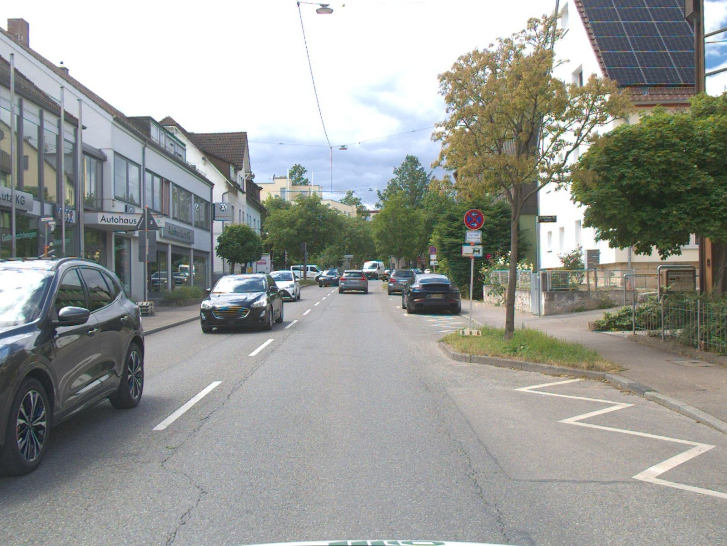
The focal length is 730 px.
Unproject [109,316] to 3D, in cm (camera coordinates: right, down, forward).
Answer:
(-257, 42, 736)

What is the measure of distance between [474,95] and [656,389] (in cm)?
589

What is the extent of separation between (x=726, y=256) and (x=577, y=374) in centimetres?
878

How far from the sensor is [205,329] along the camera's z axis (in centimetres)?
1872

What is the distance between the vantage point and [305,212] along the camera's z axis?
259 ft

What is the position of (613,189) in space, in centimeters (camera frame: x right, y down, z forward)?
(448, -143, 1323)

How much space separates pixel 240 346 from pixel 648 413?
852 centimetres

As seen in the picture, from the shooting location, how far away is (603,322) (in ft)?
58.1

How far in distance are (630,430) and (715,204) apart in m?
7.43

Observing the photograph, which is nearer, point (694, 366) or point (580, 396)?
point (580, 396)

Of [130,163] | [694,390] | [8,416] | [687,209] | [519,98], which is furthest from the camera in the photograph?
[130,163]

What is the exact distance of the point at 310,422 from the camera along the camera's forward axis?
7.27 metres

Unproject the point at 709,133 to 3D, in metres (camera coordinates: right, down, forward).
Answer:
(6.12, -2.35, 13.10)

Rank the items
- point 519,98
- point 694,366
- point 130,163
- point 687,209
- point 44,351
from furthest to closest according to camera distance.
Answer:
point 130,163 > point 687,209 > point 519,98 > point 694,366 > point 44,351

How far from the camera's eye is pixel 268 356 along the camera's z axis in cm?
1256

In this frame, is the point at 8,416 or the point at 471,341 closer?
the point at 8,416

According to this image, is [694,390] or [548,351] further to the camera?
[548,351]

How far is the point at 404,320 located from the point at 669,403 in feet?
46.4

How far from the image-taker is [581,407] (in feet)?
26.6

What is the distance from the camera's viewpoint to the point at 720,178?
43.3ft

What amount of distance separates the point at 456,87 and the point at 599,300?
36.8ft

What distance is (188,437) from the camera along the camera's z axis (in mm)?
6532

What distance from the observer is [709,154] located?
1328 centimetres
